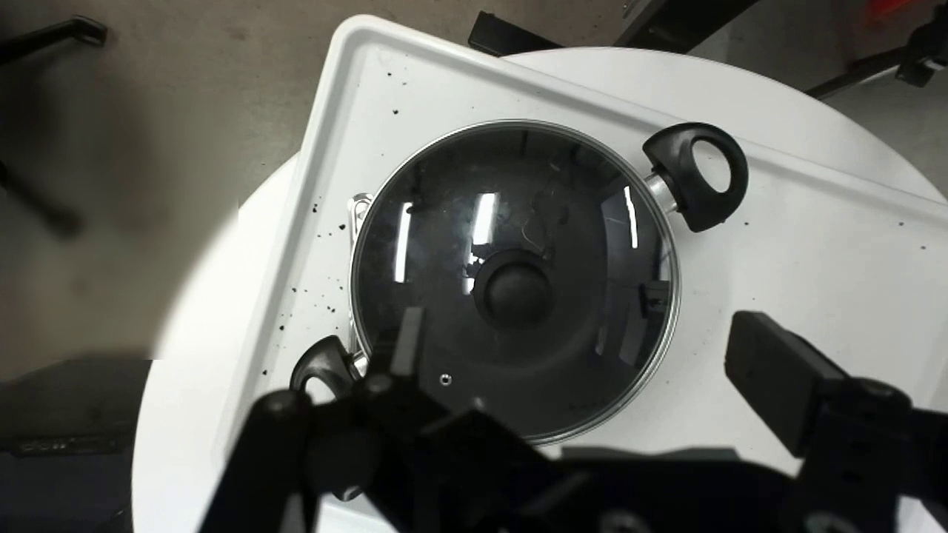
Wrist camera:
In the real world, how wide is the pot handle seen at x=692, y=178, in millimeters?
About 58 millimeters across.

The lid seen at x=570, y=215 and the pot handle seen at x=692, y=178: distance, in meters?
~0.104 meters

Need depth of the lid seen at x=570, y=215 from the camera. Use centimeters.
Somewhere near 46.5 centimeters.

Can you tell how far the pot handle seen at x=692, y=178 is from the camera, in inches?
Close to 15.7 inches.

